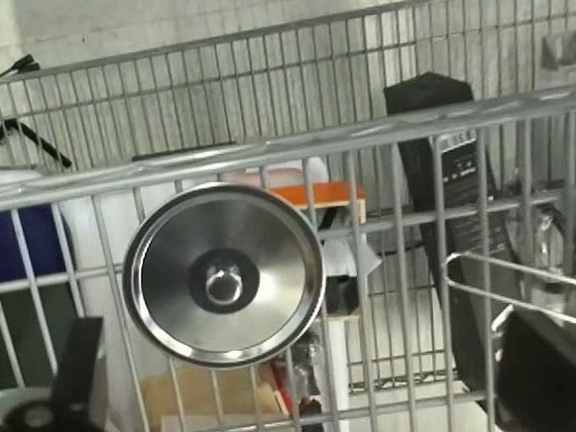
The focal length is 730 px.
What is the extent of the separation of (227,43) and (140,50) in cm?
12.3

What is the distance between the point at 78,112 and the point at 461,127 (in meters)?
0.748

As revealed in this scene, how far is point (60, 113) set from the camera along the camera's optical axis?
1.015 meters

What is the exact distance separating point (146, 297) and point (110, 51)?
2.443 ft

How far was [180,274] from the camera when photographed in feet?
1.138

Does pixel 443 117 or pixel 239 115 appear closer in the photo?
pixel 443 117

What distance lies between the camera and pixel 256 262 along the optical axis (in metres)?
0.348

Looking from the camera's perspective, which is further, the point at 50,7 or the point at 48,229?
the point at 50,7

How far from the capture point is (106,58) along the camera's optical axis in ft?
3.040

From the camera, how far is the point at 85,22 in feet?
3.275

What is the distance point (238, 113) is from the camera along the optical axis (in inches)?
40.93

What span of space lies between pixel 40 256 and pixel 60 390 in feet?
0.841

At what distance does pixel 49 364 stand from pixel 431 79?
0.650m

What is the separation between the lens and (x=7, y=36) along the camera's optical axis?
0.989 m

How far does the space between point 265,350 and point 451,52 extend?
80.0 centimetres

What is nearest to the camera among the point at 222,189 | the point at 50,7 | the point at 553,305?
the point at 222,189

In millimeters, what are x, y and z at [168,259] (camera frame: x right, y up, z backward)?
(-58, -21, -345)

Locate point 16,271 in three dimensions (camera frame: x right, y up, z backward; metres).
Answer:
(-0.138, -0.028, -0.353)

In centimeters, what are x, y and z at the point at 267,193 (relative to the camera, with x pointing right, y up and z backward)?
(-1.0, 1.0, -34.0)

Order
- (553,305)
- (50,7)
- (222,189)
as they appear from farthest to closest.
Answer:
1. (50,7)
2. (553,305)
3. (222,189)

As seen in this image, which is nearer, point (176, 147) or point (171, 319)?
point (171, 319)

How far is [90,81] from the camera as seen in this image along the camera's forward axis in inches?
39.39

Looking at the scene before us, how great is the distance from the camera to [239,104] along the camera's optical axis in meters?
1.035
